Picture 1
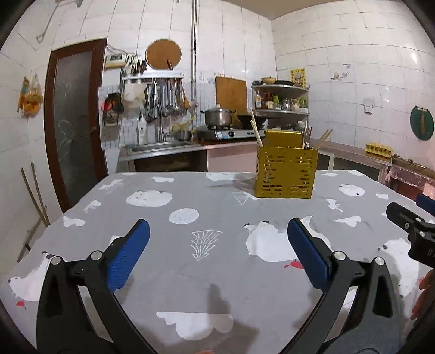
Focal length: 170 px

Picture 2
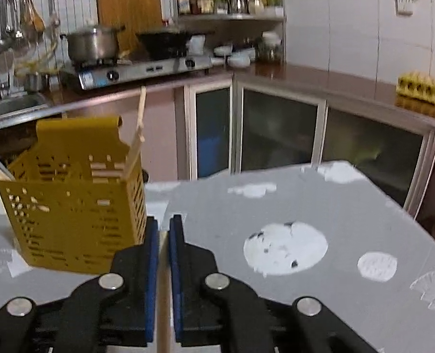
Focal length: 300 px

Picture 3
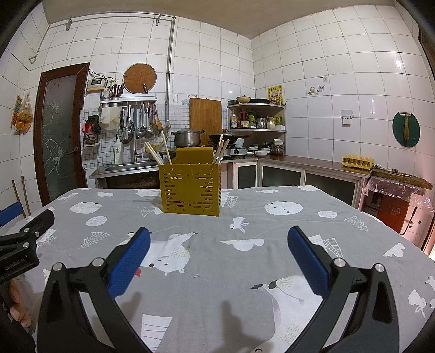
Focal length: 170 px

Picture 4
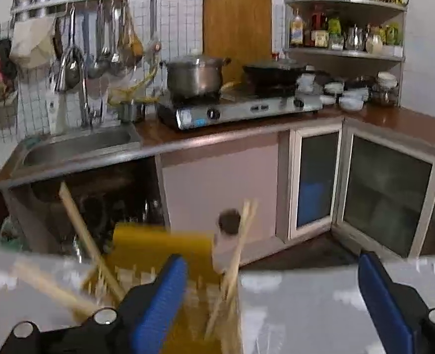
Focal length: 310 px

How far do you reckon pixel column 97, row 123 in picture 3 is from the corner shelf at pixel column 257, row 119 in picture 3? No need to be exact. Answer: 72 inches
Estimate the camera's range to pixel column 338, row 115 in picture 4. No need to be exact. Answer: 54 inches
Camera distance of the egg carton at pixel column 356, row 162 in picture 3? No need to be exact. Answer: 42 inches
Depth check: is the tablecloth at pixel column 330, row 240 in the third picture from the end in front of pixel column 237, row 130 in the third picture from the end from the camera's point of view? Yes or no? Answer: yes
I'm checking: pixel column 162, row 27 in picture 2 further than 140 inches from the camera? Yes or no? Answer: no
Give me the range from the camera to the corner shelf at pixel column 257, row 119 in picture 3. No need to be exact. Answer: 80 inches
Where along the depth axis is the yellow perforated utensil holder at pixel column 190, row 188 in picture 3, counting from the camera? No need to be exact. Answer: 16 inches
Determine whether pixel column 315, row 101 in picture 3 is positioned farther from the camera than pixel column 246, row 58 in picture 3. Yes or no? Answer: no
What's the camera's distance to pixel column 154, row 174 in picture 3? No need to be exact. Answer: 49 inches
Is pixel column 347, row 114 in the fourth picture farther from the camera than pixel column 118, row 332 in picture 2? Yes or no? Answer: yes
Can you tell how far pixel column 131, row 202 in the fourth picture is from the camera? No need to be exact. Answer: 60 inches
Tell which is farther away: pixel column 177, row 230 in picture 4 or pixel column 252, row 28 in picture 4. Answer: pixel column 252, row 28 in picture 4
